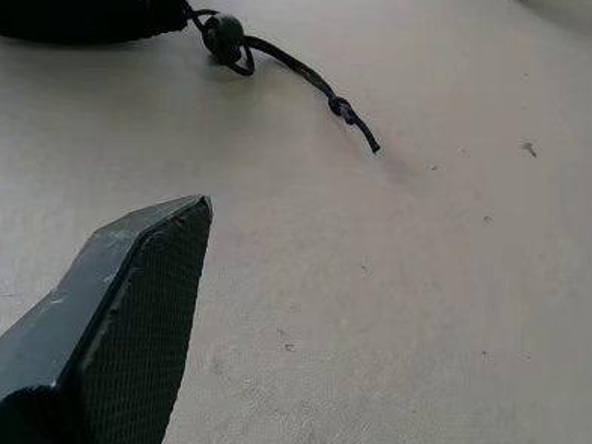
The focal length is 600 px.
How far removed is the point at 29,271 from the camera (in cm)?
16.1

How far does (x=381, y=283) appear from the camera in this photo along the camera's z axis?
183 millimetres

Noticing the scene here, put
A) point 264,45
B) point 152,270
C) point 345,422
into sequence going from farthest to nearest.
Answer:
1. point 264,45
2. point 345,422
3. point 152,270

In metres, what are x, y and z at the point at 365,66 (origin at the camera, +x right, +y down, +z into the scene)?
(0.031, -0.068, 0.256)

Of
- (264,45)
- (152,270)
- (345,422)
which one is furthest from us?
(264,45)

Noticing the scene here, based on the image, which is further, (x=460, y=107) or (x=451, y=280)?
(x=460, y=107)

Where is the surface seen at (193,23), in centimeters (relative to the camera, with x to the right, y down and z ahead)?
(-4.3, -8.5, 25.1)

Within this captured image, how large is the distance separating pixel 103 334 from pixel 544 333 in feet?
0.504

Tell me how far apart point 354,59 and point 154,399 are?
20.7 cm

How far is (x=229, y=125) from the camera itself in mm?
214

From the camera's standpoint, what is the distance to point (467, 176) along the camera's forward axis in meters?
0.223

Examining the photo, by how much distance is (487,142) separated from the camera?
240 millimetres

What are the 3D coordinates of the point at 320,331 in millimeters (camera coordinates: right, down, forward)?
(7, 31, 168)

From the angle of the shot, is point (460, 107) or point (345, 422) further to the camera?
point (460, 107)

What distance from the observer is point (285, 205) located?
196 millimetres

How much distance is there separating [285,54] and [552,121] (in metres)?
0.125

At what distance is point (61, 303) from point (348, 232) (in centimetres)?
13.2

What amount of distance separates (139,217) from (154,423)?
29 millimetres

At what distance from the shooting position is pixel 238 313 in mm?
167

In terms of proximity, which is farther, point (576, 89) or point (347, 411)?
point (576, 89)

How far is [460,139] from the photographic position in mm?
237

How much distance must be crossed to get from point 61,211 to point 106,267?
111 mm

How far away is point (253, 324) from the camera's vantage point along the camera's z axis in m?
0.166
